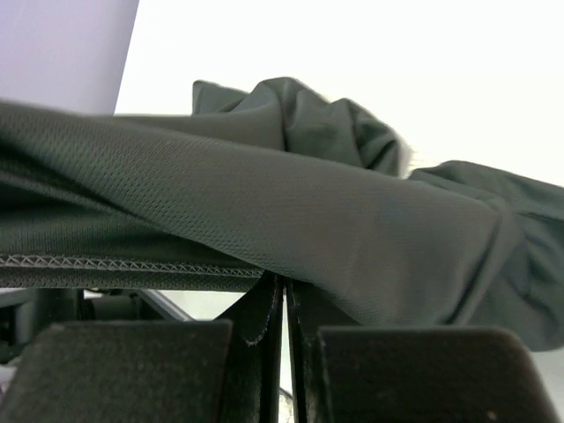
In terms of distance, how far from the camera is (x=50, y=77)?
562 mm

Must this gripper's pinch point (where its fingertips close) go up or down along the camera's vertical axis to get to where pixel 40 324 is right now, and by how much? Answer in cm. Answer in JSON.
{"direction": "down", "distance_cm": 9.0}

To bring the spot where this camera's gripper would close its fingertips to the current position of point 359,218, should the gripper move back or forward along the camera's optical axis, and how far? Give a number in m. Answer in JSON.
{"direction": "back", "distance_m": 0.030}

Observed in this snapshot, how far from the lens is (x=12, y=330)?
1.106 feet

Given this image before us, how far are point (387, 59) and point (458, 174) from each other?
4.51 inches

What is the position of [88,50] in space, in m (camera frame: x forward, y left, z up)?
(0.591, 0.346, 0.287)

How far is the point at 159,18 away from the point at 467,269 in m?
0.574

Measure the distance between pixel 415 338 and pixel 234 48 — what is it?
1.400ft

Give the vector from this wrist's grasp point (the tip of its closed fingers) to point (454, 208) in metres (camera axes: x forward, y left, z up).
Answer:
(0.002, -0.074, 0.022)

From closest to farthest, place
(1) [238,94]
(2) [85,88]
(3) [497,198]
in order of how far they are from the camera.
(3) [497,198], (1) [238,94], (2) [85,88]

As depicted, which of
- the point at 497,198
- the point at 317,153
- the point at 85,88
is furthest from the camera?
the point at 85,88

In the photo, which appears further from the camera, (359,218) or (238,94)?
(238,94)

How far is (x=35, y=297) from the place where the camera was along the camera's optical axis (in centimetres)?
35.0

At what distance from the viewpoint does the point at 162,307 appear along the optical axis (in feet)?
1.383

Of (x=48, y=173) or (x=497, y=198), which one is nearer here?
(x=48, y=173)

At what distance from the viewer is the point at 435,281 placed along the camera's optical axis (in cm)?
14.9

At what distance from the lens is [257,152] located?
0.107 meters

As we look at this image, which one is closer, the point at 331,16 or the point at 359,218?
the point at 359,218

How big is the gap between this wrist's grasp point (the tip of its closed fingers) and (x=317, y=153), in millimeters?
130

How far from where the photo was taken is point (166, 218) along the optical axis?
0.093m

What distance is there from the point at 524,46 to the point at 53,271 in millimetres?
271

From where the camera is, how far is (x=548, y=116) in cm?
19.9

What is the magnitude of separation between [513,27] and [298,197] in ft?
0.693

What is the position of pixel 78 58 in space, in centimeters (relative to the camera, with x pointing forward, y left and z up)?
(58.4, 35.9, 27.0)

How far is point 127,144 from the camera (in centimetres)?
8.8

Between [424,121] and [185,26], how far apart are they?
38.8 cm

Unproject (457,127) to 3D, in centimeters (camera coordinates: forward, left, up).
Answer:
(23.1, -11.4, 6.0)
